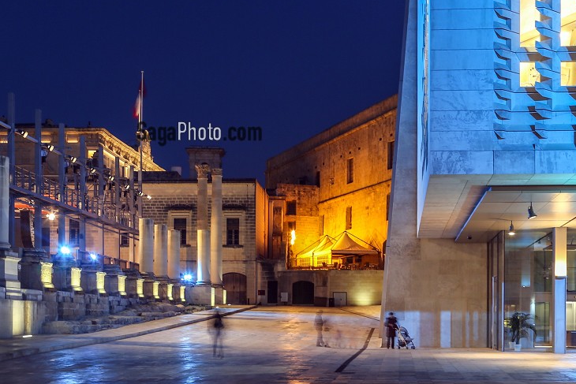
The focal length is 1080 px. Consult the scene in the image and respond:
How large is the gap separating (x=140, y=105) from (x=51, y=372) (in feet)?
160

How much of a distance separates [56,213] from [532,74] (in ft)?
143

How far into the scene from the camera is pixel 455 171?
80.3 feet

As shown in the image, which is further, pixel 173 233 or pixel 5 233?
pixel 173 233

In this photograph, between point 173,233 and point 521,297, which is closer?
point 521,297

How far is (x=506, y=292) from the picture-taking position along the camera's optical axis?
37479 mm

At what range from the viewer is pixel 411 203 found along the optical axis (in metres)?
39.9

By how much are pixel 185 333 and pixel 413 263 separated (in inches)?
356

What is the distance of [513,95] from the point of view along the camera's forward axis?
24496 millimetres

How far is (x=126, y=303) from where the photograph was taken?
5552 cm

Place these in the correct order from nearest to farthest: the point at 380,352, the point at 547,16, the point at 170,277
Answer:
the point at 547,16 < the point at 380,352 < the point at 170,277

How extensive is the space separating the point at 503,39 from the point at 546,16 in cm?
105

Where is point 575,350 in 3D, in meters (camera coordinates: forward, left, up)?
(36.00, -9.25, -5.10)

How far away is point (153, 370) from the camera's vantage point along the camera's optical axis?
24760 mm

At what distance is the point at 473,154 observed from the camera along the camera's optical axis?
24.4 m

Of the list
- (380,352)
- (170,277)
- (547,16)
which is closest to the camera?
(547,16)

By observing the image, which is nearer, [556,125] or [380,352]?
[556,125]

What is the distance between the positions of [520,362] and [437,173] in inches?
299

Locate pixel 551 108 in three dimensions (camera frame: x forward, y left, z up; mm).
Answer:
(24486, -5845, 1878)

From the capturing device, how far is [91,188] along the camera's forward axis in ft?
260

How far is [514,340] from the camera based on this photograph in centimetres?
3691

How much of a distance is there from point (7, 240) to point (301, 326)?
15996 mm

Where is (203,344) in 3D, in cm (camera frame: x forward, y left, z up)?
(3543, 279, -501)
